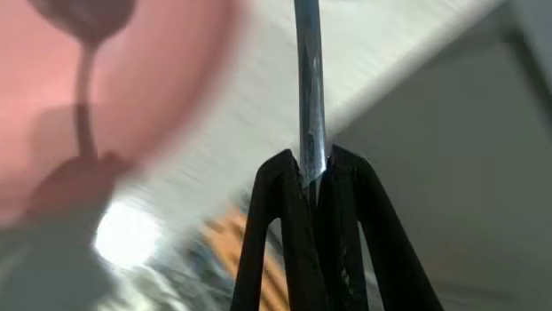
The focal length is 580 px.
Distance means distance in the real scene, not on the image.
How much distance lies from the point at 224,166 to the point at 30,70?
8.5cm

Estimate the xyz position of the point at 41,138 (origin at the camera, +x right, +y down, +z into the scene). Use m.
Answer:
(-0.088, -0.006, 0.217)

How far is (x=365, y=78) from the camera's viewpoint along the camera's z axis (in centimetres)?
28.5

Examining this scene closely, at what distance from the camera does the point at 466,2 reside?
317mm

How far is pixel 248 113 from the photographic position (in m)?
0.257

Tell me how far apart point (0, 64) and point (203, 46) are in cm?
7.7

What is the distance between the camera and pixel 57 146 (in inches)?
8.59

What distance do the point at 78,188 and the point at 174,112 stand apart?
1.86 inches

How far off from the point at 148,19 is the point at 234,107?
51 millimetres

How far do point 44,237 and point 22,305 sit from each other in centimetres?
2.7

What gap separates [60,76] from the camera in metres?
0.226

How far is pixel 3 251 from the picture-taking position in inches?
8.38

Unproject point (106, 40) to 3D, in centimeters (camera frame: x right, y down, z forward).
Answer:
(-6.8, -4.6, 23.4)

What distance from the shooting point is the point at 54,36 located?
22.6 centimetres

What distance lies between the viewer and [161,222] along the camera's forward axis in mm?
237

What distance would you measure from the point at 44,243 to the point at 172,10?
4.21 inches

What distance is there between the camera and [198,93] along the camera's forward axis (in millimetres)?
231

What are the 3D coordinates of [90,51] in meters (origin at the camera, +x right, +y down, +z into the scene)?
(-0.073, -0.041, 0.231)
